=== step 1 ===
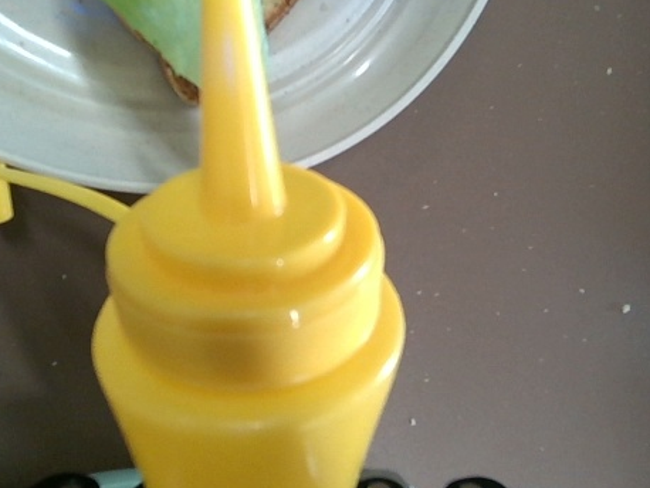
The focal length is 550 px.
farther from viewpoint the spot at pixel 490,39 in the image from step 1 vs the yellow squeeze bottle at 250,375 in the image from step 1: the spot at pixel 490,39 in the image from step 1
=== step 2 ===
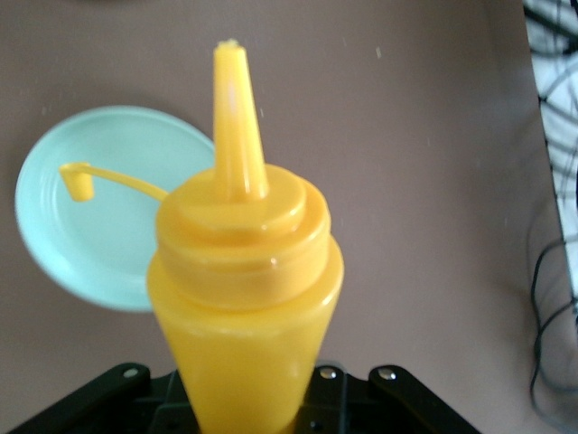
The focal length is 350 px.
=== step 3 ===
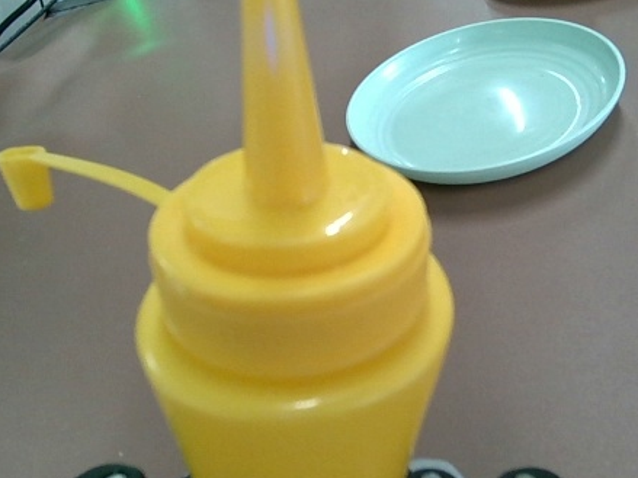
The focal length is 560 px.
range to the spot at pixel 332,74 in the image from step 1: 16.7 centimeters
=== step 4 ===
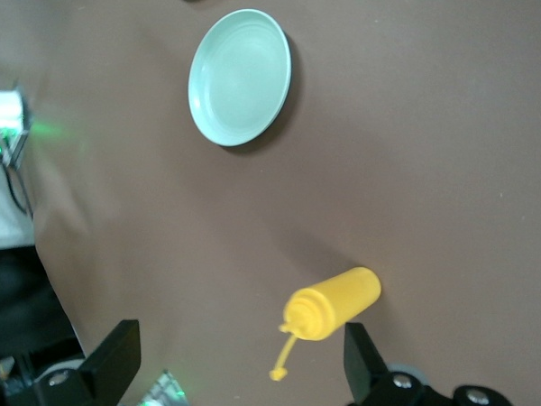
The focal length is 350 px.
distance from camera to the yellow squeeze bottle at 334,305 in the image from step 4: 31.9 centimeters
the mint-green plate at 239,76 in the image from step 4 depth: 53.6 centimeters
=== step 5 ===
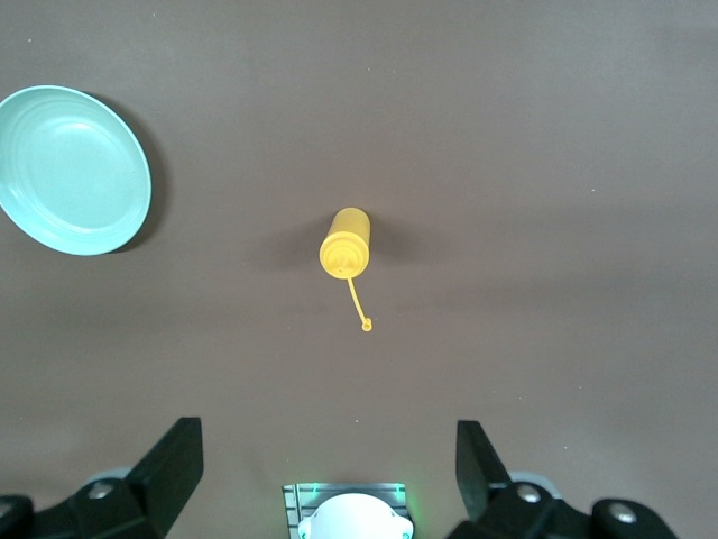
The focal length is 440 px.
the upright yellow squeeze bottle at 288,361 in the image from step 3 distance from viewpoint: 7.1 centimeters
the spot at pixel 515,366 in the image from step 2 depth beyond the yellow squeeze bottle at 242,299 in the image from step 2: 49.2 centimeters
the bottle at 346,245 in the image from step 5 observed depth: 40.8 centimeters
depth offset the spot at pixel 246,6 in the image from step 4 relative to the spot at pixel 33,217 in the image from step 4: -48.1 centimeters
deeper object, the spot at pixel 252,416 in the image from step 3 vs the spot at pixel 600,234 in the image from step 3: the spot at pixel 600,234 in the image from step 3
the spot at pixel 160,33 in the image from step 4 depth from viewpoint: 65.8 centimeters
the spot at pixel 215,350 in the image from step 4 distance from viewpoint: 58.7 centimeters
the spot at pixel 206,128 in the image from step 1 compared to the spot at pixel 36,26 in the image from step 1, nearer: the spot at pixel 206,128 in the image from step 1
